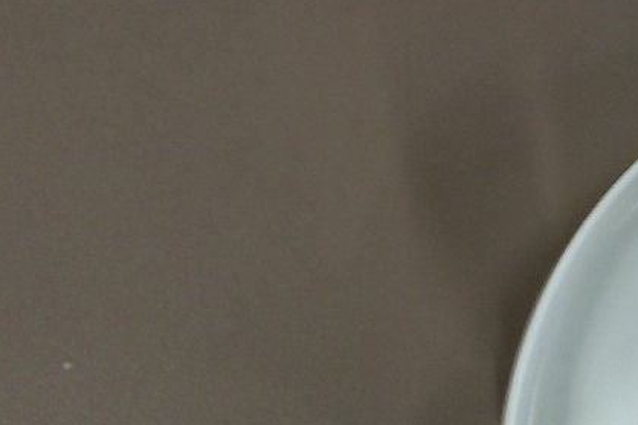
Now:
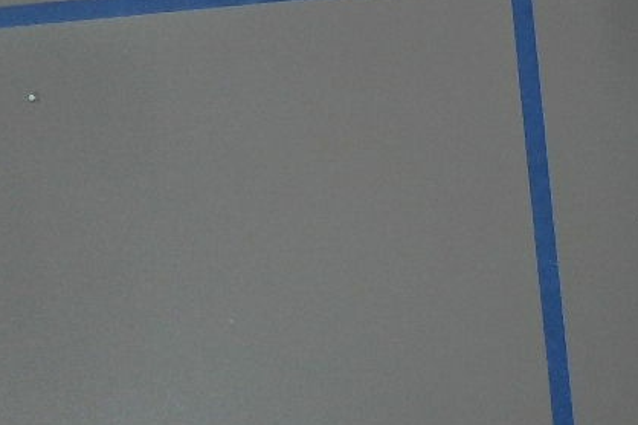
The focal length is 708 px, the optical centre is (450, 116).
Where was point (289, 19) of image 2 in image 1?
out of view
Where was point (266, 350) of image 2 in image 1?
out of view
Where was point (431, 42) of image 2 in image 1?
out of view
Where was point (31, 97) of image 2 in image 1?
out of view
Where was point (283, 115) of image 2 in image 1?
out of view
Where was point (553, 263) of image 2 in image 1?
out of view
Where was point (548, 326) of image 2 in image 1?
out of view
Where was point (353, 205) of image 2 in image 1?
out of view
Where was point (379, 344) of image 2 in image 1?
out of view
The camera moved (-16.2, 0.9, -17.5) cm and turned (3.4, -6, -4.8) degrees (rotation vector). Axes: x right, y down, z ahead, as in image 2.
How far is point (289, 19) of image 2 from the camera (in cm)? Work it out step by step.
Same point in image 1: out of view, so can't triangulate
Depth ≈ 33.9 cm
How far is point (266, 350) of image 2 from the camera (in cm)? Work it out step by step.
Same point in image 1: out of view, so can't triangulate
Depth ≈ 33.9 cm
